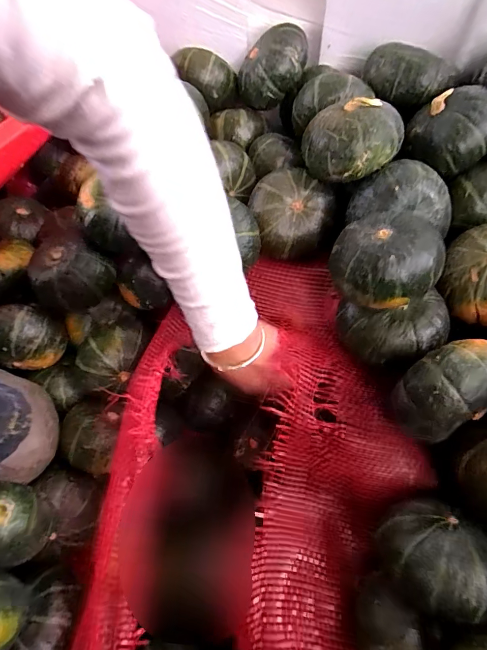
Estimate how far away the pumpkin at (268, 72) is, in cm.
49.1
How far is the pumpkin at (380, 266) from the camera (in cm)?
32.8
